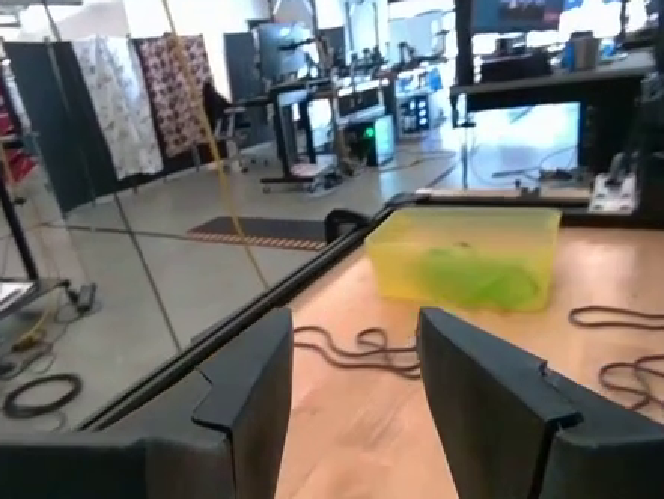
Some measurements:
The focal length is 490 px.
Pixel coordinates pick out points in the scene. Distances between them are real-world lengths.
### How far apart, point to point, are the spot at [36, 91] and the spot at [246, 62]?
197.4 centimeters

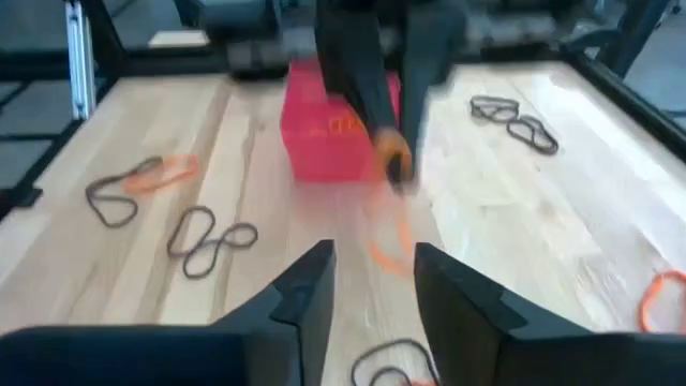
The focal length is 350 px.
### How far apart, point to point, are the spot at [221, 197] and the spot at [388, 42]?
24.6 centimeters

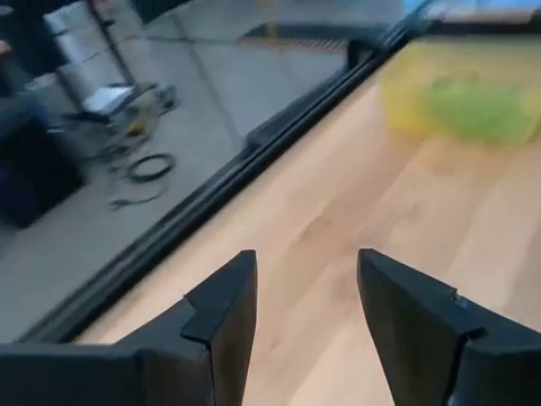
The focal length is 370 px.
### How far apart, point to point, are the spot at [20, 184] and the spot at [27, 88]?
72.0 centimeters

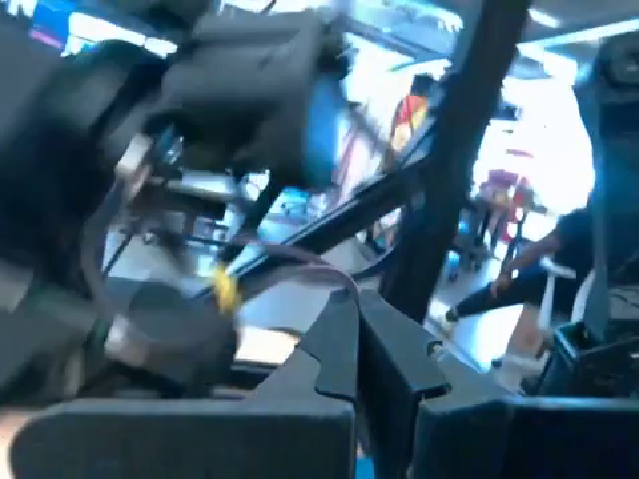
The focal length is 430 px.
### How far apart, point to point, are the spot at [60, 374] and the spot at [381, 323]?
11.9 centimeters

